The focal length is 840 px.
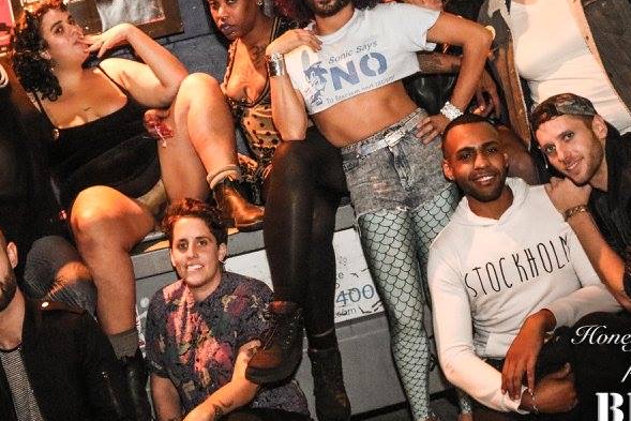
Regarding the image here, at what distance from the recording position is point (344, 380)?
471 centimetres

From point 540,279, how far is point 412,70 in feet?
4.22

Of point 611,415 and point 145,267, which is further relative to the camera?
point 145,267

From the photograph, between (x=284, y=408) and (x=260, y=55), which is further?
(x=260, y=55)

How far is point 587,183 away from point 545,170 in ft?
4.75

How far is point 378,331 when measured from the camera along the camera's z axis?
4755 mm

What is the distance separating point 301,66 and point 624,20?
171cm

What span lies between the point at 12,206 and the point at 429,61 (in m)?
2.35

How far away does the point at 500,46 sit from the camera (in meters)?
4.59

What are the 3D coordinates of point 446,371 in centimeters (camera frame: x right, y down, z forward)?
(57, 71, 381)

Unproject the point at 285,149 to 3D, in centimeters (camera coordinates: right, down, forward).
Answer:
(-15, -30, 418)

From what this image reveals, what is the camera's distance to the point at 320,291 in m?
4.20

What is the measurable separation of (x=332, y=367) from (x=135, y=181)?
5.22ft

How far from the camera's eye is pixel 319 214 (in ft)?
14.0

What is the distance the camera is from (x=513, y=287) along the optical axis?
12.6 ft

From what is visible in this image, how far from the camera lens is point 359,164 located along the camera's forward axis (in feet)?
14.0

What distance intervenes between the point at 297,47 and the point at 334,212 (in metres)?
0.88

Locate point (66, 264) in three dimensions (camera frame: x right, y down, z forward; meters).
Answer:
(-1.29, 0.28, 4.31)

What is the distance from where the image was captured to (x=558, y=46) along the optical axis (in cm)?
446

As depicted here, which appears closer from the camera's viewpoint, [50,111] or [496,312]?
[496,312]

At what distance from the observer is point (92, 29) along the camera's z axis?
6.03m
